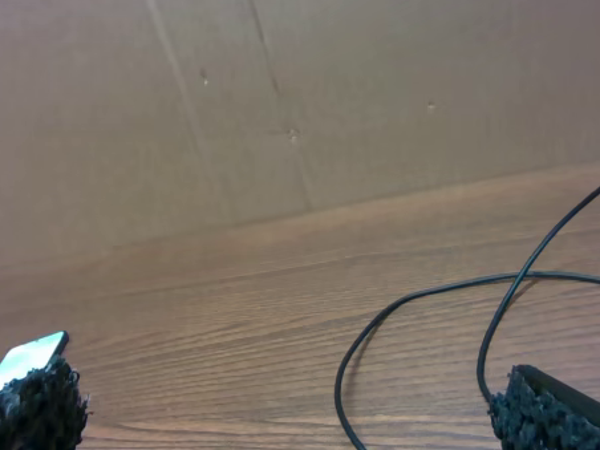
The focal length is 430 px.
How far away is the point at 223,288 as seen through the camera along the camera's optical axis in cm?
52.5

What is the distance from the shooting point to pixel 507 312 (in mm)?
355

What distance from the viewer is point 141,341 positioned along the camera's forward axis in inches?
18.55

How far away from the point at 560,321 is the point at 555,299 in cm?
2.8

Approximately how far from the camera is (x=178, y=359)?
426mm

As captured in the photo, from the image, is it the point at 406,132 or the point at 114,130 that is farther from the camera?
the point at 114,130

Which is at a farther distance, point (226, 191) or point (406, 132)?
point (226, 191)

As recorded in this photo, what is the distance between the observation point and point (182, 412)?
35.9 cm

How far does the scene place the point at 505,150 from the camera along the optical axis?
1.860 feet

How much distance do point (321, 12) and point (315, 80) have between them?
8.2 cm

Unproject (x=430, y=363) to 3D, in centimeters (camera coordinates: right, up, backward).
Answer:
(10.1, -10.7, -33.1)

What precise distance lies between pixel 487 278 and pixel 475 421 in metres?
0.16

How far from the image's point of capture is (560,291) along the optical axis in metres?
0.36

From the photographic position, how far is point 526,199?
50.8 cm

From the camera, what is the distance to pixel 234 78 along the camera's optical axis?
1.961 ft

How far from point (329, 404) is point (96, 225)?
0.59m

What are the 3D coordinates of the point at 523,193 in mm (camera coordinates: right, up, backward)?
(273, 39, -523)

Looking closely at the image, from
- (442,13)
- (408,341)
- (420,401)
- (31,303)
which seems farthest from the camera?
(31,303)

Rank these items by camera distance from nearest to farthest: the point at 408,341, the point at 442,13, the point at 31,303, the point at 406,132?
1. the point at 408,341
2. the point at 442,13
3. the point at 406,132
4. the point at 31,303

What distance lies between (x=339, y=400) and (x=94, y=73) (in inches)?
22.88

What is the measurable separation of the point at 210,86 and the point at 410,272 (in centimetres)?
38.1

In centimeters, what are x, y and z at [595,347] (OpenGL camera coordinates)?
(20.9, -8.6, -30.1)

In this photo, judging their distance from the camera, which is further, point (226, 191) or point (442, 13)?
point (226, 191)
